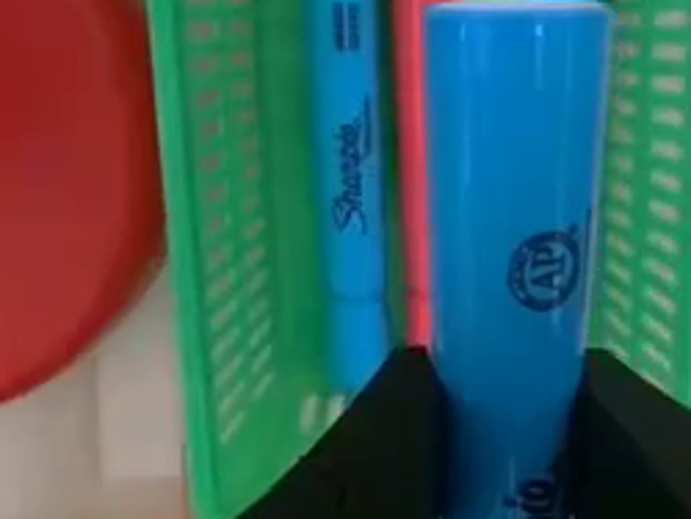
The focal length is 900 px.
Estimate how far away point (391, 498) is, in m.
0.07
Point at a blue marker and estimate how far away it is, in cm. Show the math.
Location: (509, 236)
Edges: (435, 365), (581, 365)
Apparent span = 581 − 435 = 146 px
True span ≈ 1.5 cm
Depth = focal length × true span ÷ apparent span = 900 × 1.5 ÷ 146 = 9.2 cm
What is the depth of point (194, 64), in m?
0.18
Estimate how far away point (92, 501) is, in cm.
25.7
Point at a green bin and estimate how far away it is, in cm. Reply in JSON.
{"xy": [203, 153], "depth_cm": 19.0}
